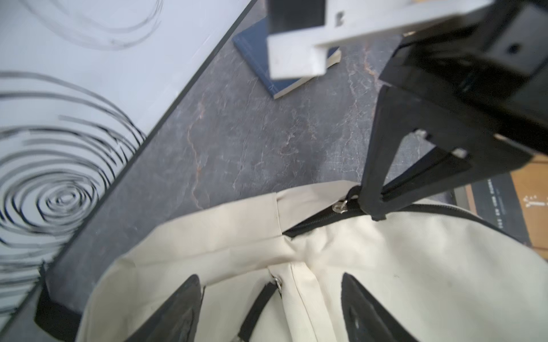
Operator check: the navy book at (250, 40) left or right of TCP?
left
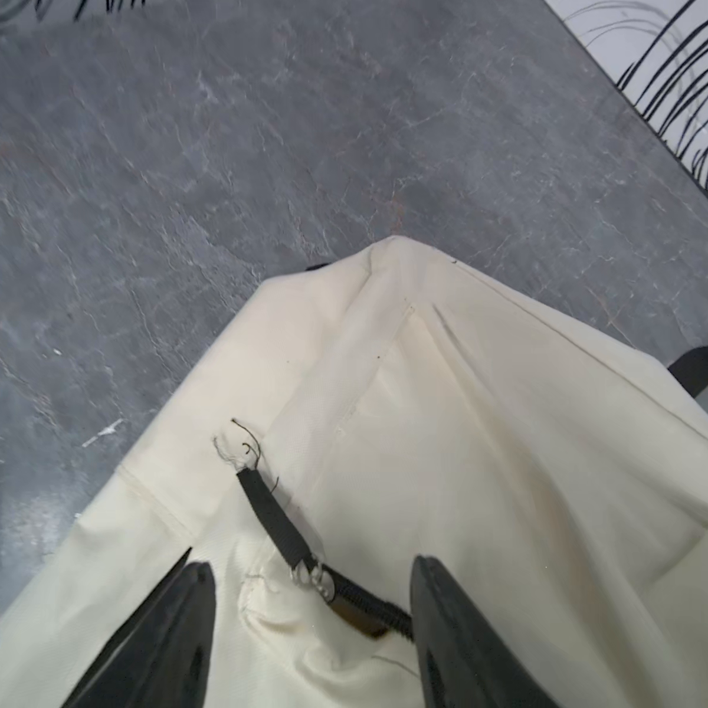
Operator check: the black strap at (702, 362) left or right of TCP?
right
